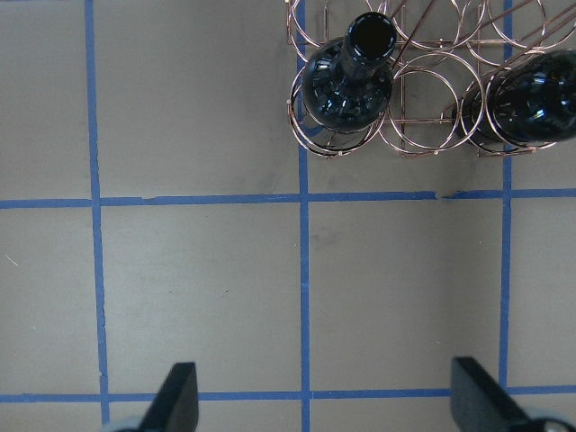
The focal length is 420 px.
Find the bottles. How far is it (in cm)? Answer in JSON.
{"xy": [346, 90], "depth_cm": 29.8}
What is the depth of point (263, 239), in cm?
49.1
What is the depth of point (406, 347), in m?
0.499
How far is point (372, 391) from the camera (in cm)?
50.3
